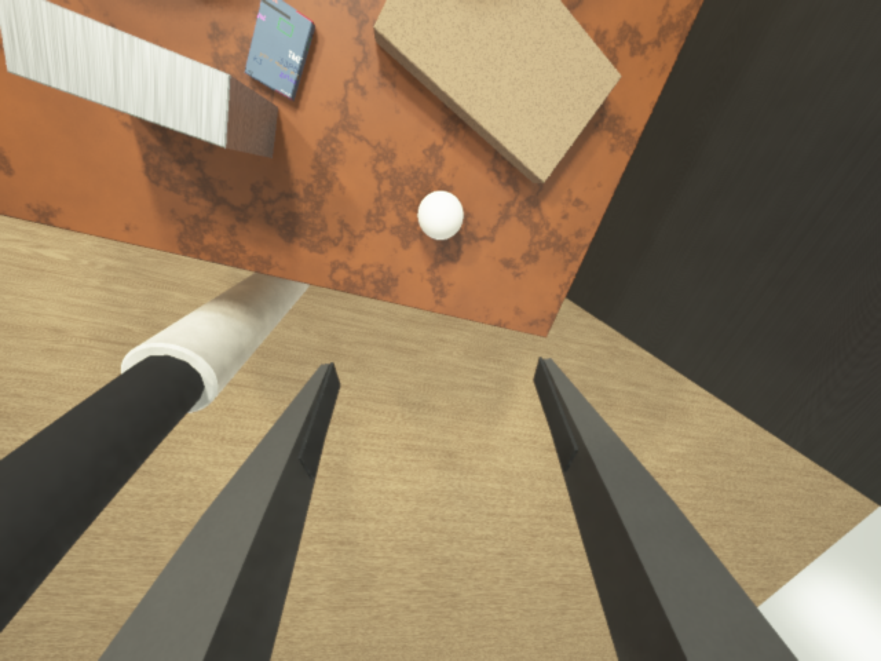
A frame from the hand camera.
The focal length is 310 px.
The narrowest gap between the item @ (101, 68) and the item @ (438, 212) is 0.134 m.
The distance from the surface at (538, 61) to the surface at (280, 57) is 0.204 m.
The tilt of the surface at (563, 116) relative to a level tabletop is 0 deg.
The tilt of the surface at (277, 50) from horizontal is 0 deg.
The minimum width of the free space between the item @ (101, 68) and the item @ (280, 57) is 0.010 m.
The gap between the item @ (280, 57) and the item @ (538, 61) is 0.046 m.
